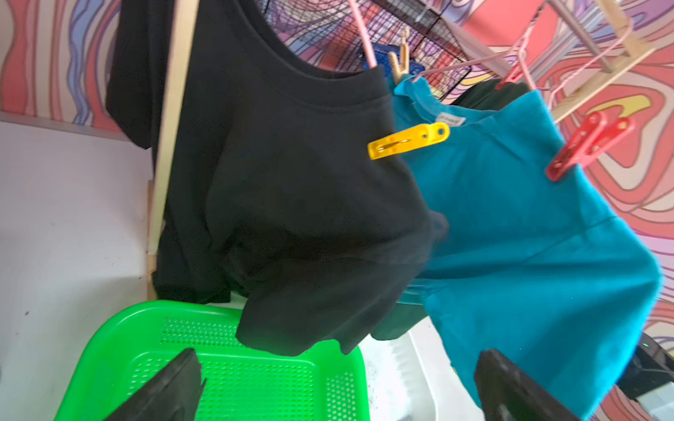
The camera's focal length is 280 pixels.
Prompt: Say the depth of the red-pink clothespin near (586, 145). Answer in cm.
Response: 19.2 cm.

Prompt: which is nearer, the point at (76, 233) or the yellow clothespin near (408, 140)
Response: The yellow clothespin near (408, 140).

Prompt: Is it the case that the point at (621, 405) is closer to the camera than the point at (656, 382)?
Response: No.

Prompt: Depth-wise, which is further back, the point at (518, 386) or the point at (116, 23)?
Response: The point at (116, 23).

